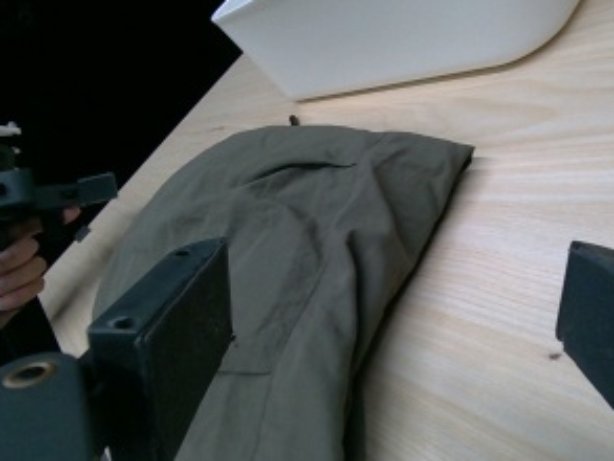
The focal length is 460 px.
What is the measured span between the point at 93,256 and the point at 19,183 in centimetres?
18.9

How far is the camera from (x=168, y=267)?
0.285ft

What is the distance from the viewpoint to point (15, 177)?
1.149 feet

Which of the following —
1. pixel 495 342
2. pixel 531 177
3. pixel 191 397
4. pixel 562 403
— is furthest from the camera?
pixel 531 177

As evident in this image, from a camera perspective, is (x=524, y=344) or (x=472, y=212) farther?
(x=472, y=212)

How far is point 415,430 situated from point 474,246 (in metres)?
0.07

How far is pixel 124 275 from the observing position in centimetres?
28.8

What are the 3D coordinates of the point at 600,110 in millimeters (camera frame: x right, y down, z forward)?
(118, -49, 173)

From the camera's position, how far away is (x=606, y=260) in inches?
2.98

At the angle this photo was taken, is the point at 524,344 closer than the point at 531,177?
Yes

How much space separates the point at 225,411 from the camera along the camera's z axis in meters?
0.17

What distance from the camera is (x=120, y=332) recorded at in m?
0.07

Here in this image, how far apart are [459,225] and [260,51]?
0.24 m

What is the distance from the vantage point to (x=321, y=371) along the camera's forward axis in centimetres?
15.1

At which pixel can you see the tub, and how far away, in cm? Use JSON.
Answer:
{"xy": [409, 28], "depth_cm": 24.4}

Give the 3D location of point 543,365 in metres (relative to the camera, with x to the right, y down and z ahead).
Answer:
(0.070, 0.040, 0.128)

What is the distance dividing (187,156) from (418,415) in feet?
1.50

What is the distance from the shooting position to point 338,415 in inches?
5.63
